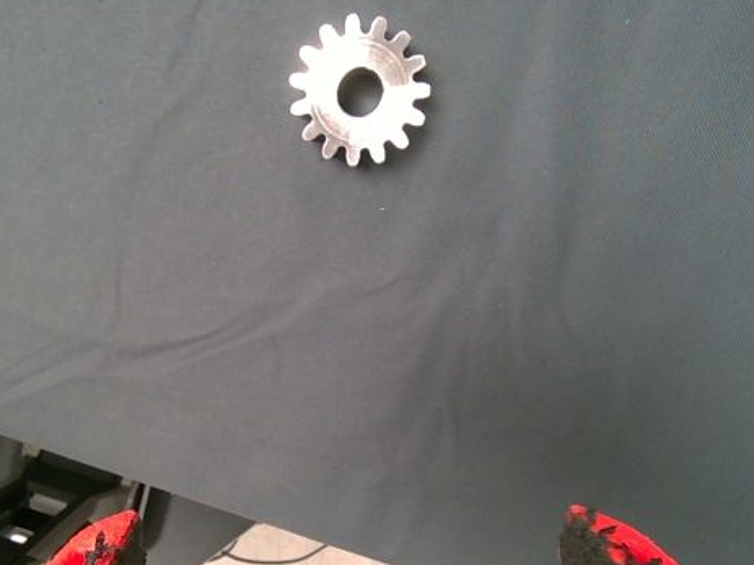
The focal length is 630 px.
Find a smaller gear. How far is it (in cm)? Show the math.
Pixel: (349, 51)
Endpoints: (302, 89), (429, 89)
Size in the image = 429 − 302 = 127 px
Physical size ≈ 4.9 cm
Distance = focal length × physical size / size in the image = 630 × 4.9 / 127 = 24.3 cm
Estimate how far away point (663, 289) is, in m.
0.27
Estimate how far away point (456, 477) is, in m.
0.30
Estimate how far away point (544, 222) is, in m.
0.26
